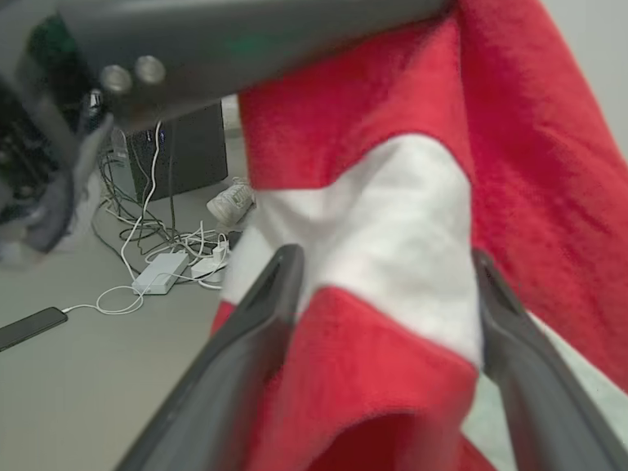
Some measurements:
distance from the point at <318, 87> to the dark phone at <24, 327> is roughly 123 cm
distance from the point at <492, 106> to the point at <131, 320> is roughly 114 cm
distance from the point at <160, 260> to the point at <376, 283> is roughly 135 cm
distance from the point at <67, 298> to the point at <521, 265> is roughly 132 cm
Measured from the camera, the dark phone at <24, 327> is 108 cm away.
